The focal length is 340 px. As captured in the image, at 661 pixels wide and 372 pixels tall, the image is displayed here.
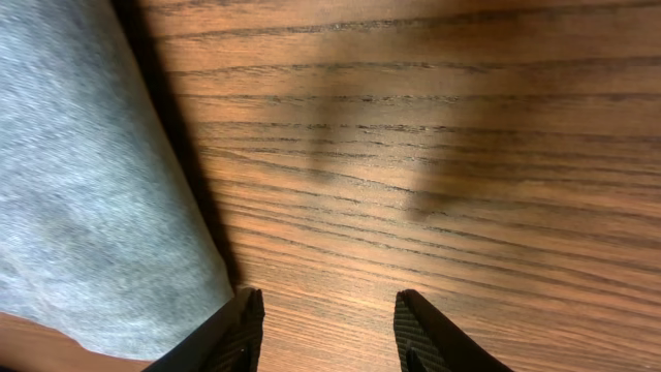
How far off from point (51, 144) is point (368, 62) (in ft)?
0.285

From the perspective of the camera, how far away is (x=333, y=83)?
3.38 inches

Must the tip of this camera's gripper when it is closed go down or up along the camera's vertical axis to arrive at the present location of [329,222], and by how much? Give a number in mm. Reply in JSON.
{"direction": "up", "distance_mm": 22}

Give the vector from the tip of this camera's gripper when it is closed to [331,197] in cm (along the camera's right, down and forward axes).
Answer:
(0.1, -3.0, 1.5)

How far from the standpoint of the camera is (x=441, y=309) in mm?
130

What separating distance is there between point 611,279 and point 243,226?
124 mm

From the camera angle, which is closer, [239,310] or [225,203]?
[239,310]

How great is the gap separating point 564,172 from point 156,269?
12.9cm

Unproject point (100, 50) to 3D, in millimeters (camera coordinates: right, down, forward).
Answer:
(-56, -33, 82)

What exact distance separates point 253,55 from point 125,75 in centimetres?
3.5

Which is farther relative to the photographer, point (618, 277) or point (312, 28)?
point (618, 277)

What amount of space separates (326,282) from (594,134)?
0.102 meters

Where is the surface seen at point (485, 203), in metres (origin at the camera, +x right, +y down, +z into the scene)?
(0.046, 0.005, 0.096)

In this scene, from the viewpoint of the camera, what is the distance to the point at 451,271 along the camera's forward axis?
11.6cm

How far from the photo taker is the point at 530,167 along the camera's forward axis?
0.284ft

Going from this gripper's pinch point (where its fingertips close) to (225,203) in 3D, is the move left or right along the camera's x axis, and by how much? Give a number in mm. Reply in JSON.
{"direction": "left", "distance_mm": 38}

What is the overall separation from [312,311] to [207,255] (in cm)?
5.9

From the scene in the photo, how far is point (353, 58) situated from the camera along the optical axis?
0.081 m

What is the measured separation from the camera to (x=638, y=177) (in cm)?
8.1

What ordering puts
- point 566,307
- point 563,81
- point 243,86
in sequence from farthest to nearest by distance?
point 566,307 > point 243,86 > point 563,81

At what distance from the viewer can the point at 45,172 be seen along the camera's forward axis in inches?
3.72

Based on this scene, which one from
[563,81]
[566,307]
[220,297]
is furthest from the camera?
[220,297]

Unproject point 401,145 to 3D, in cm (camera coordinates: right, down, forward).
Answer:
(2.0, -1.1, 9.2)

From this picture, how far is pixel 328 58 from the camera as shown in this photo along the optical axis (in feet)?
0.270

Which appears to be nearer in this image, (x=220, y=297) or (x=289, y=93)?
(x=289, y=93)

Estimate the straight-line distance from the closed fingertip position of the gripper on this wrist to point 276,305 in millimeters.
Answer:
73

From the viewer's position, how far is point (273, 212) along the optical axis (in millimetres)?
121
